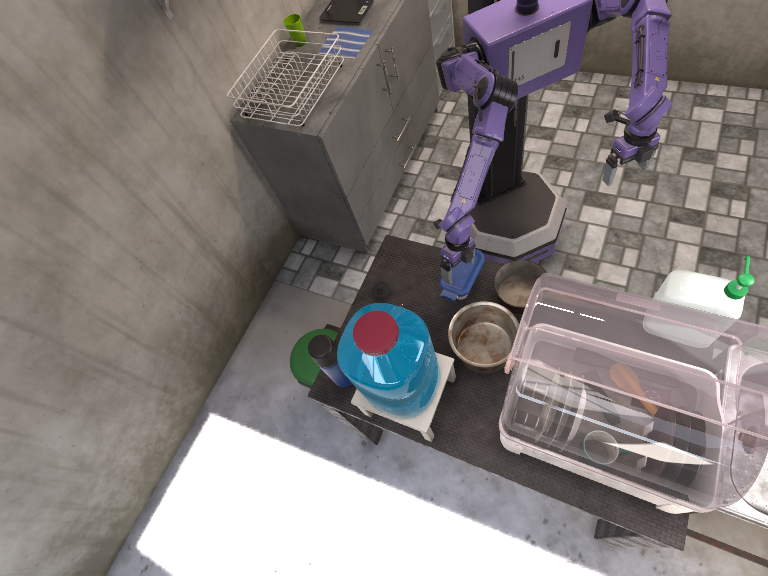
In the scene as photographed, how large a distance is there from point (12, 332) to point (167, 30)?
3.594 ft

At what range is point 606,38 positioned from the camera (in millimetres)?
2623

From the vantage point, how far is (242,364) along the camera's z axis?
2365mm

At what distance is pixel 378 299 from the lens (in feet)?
5.107

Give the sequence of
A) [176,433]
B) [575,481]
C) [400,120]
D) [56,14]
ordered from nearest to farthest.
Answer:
[575,481] → [56,14] → [176,433] → [400,120]

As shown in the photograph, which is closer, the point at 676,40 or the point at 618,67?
the point at 676,40

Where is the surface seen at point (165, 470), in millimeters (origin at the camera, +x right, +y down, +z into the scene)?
(-1017, 849, 2176)

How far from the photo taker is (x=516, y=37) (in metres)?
1.333

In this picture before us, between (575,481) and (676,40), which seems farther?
(676,40)

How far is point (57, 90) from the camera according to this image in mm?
1335

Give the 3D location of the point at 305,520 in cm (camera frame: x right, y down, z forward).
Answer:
(-32.8, 97.2, 195.5)

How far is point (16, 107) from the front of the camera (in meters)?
1.255

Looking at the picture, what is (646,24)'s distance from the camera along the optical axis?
1081mm

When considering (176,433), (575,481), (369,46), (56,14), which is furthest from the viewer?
(176,433)

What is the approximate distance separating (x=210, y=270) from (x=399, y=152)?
1.158m

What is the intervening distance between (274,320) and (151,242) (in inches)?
32.45

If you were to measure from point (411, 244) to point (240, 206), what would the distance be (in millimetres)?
951

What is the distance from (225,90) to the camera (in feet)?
6.218

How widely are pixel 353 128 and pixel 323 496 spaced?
1.575m

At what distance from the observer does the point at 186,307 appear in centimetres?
202.0

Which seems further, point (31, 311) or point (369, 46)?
point (369, 46)

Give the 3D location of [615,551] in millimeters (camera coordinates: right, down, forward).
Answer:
(839, 955, 1694)

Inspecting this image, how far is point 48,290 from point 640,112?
1.722 m
